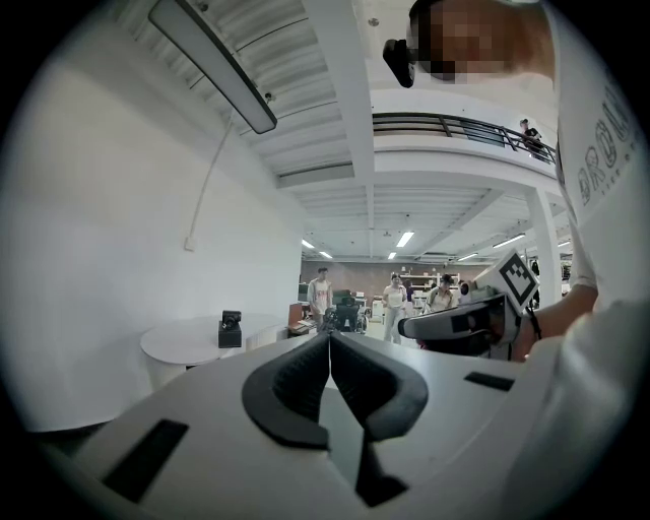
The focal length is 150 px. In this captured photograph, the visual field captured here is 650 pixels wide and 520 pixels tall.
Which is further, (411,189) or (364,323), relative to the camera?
(364,323)

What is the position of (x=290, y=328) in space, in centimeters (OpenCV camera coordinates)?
(-50.6, 103.4, 210.6)

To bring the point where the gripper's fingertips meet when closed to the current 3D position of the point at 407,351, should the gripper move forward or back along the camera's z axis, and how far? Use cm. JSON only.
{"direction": "back", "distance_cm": 4.6}

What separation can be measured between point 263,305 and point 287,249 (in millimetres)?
950

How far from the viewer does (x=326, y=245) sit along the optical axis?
4723mm

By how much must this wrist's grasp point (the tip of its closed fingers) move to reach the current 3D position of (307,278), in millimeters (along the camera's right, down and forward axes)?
(-636, 656, 5116)

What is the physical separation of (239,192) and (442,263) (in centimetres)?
627.6

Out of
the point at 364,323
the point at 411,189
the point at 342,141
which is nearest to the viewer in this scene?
the point at 342,141

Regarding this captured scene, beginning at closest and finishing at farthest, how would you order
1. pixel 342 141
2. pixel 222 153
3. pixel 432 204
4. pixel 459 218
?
pixel 222 153 < pixel 342 141 < pixel 432 204 < pixel 459 218

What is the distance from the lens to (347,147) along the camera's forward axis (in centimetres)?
147.5

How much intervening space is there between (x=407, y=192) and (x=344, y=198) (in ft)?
3.47

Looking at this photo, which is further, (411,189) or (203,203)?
(411,189)

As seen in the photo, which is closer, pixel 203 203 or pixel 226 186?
pixel 203 203

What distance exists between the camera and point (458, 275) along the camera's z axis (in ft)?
15.19

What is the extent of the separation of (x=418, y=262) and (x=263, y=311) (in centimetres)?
525.5

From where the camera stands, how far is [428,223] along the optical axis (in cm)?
322.5

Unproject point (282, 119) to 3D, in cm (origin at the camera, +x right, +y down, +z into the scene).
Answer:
(-40.2, -131.5, 112.5)

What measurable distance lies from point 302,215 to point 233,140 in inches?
69.82

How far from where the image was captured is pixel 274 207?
1987mm

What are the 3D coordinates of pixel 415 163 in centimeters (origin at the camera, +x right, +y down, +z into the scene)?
(100.1, -105.8, 139.4)

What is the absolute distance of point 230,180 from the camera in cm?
124.2

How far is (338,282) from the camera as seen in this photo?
517.4 cm

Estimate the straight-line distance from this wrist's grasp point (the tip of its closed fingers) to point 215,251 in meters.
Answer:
1.43

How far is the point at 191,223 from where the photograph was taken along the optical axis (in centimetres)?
93.1

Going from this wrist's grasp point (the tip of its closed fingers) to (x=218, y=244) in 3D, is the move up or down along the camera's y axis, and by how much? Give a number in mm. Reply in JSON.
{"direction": "up", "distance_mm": 177}

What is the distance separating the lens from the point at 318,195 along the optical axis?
2517 millimetres

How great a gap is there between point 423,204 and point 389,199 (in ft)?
2.24
